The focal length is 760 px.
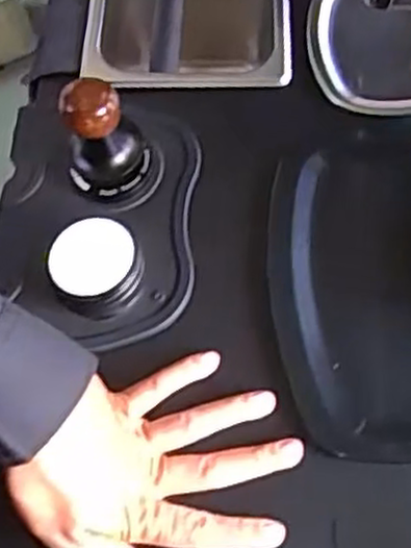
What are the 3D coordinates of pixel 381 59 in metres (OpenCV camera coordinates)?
(0.171, -0.208, 0.708)

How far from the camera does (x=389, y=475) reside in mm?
485

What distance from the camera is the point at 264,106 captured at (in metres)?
0.61

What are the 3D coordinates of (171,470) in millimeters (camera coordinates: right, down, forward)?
(-19, 116, 489)

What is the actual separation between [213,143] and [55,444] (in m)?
0.28

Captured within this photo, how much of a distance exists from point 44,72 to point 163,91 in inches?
4.22

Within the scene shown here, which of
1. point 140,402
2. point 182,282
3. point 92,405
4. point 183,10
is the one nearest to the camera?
point 92,405

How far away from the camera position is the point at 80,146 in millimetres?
550

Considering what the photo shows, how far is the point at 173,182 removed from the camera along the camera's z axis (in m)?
0.59

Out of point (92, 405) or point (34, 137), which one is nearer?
point (92, 405)

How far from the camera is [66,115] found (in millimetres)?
506

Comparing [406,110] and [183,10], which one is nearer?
[406,110]

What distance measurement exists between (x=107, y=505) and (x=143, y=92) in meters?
0.32

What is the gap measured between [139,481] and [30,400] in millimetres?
107

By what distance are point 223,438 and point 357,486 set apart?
0.289 ft

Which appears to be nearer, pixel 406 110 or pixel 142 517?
pixel 142 517

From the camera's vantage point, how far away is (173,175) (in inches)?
23.15

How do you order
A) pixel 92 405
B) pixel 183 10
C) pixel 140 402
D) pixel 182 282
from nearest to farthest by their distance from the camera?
pixel 92 405 → pixel 140 402 → pixel 182 282 → pixel 183 10

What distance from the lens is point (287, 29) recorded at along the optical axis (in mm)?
620

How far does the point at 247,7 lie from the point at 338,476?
44.5 centimetres

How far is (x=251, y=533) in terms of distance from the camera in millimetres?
476

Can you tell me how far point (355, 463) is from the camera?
0.49 meters

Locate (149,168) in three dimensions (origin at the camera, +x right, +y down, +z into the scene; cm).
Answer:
(-4.2, -8.0, 57.6)
